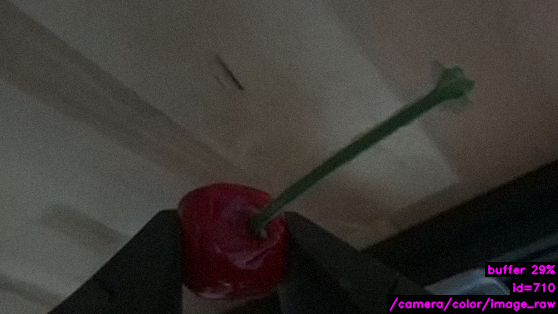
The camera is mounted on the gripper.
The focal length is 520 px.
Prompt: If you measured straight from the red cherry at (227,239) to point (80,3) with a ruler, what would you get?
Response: ~53 mm.

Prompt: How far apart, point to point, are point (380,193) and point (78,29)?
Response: ~104 mm.

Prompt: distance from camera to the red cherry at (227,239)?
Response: ~94 mm.

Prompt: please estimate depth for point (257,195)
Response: ~101 mm.

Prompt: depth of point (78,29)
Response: ~100 mm.

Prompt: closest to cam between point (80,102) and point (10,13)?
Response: Point (10,13).

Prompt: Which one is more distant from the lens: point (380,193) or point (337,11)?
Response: Point (380,193).

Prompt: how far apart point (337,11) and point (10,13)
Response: ~66 mm.

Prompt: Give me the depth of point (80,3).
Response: ~95 mm.

